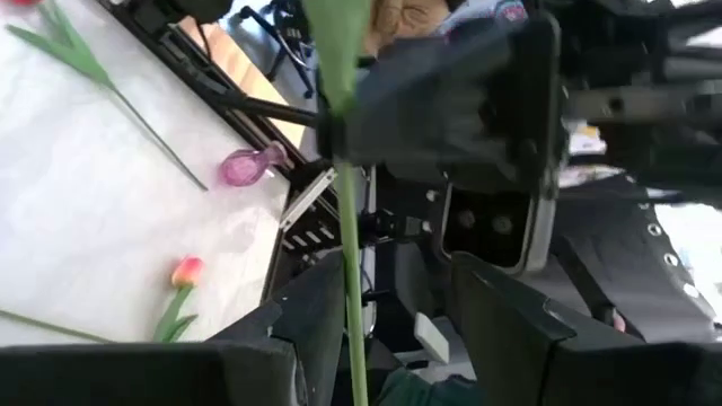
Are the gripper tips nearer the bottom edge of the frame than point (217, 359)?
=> No
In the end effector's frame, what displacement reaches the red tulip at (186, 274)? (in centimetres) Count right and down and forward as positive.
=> (-23.9, 18.6, 31.1)
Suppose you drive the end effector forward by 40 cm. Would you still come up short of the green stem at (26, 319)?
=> No
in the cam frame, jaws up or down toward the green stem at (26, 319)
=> down
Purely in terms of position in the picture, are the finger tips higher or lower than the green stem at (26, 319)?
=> Higher
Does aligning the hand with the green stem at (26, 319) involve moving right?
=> No
